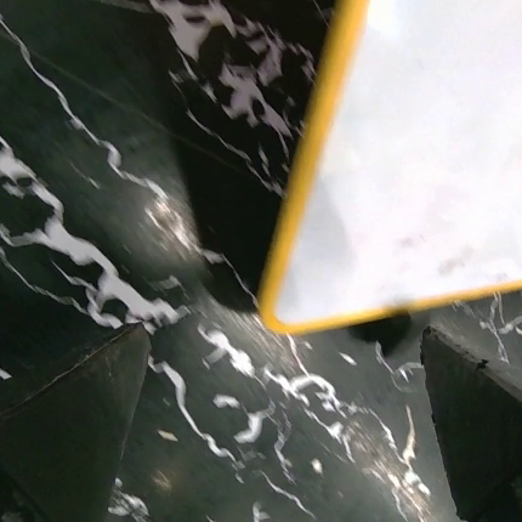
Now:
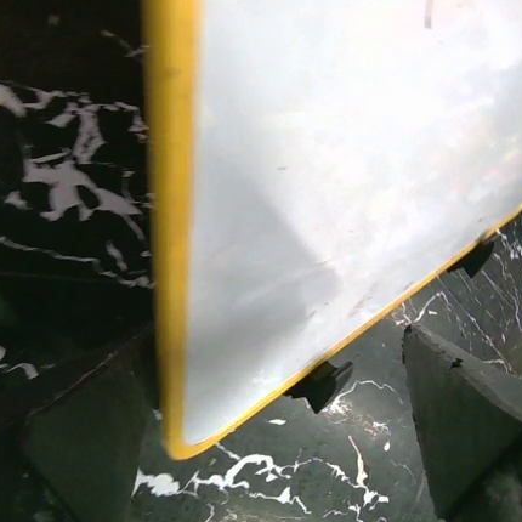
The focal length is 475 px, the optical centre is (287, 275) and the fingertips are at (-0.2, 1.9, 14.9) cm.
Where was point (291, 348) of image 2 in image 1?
[378, 270]
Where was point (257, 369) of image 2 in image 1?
[346, 278]
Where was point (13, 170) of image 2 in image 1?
[215, 70]
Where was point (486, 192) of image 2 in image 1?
out of view
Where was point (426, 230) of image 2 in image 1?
out of view
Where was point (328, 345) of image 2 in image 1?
[412, 293]
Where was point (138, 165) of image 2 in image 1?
[300, 98]
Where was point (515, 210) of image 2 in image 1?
out of view
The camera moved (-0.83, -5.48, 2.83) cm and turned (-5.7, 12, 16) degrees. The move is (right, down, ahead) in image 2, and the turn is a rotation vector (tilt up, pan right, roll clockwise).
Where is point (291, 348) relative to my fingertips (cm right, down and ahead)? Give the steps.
In image 1: (378, 270)
Lens distortion: small
Without the rotation = (378, 270) rotated by (5.7, -12, -16) degrees = (268, 212)
Parallax in y = 212 - 348 = -136 px
Pixels from centre = 212 - 275 = -63 px
Depth = (focal length × move down - pixels from centre × move ahead) / parallax = (475 × (-5.48) - (-63) × 2.83) / (-136) = (-2603 - (-178.29)) / (-136) = -2424.71 / (-136) = 17.8 cm
Right of the camera = (x - centre x) × depth / focal length = (291 - 287) × 17.8 / 475 = 0.1 cm
Down from the camera = (y - centre y) × depth / focal length = (348 - 275) × 17.8 / 475 = 2.7 cm
From the fingertips = (right, down, depth) - fingertips = (0.1, 2.7, 17.8) - (-0.2, 1.9, 14.9) = (0.3, 0.8, 2.9) cm
Would closing now pinch that exact spot? no
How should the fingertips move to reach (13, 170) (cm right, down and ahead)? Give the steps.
In image 1: (215, 70)
Lens distortion: small
Without the rotation = (215, 70) rotated by (5.7, -12, -16) degrees = (34, 41)
Parallax in y = 41 - 170 = -129 px
Pixels from centre = 41 - 275 = -234 px
Depth = (focal length × move down - pixels from centre × move ahead) / parallax = (475 × (-5.48) - (-234) × 2.83) / (-129) = (-2603 - (-662.22)) / (-129) = -1940.78 / (-129) = 15.0 cm
Right of the camera = (x - centre x) × depth / focal length = (13 - 287) × 15.0 / 475 = -8.7 cm
Down from the camera = (y - centre y) × depth / focal length = (170 - 275) × 15.0 / 475 = -3.3 cm
From the fingertips = (right, down, depth) - fingertips = (-8.7, -3.3, 15.0) - (-0.2, 1.9, 14.9) = (-8.5, -5.2, 0.1) cm
Would closing now pinch that exact spot? no
